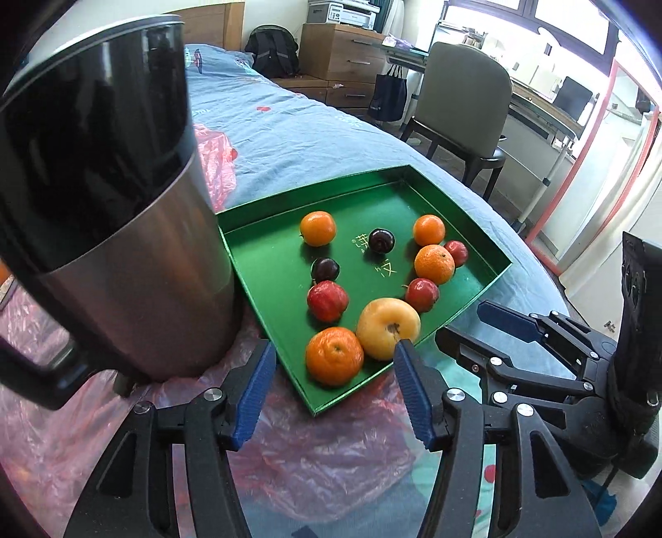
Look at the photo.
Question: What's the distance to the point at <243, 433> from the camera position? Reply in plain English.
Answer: Seen from the camera, the point at <243, 433> lies at a depth of 6.8 cm.

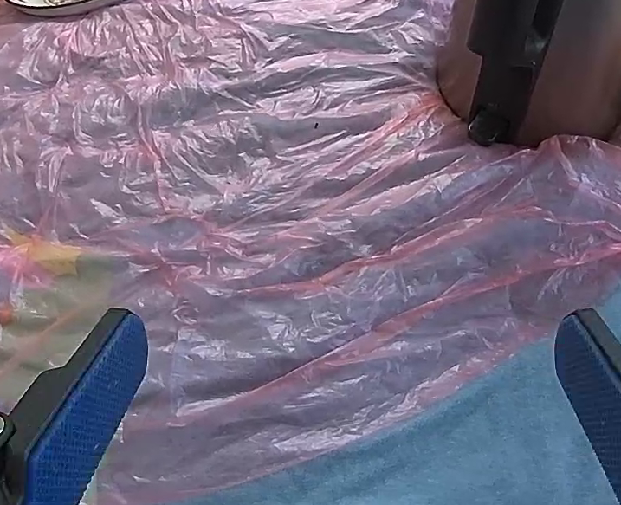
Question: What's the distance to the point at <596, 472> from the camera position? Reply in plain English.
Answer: Seen from the camera, the point at <596, 472> lies at a depth of 20.4 cm.

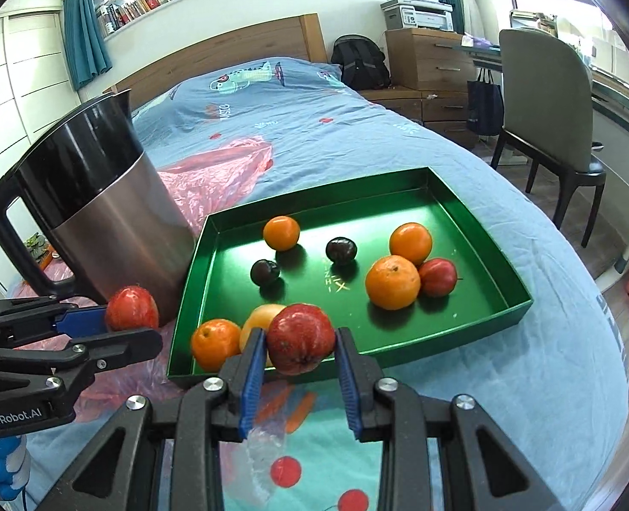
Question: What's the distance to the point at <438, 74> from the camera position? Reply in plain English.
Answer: Seen from the camera, the point at <438, 74> lies at a depth of 119.3 cm.

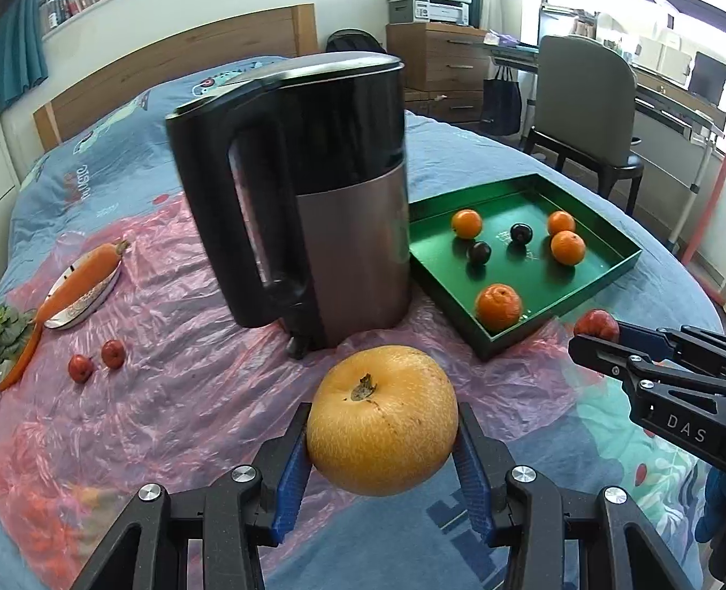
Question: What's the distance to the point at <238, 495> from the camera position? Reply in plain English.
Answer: Seen from the camera, the point at <238, 495> lies at a depth of 6.5 cm.

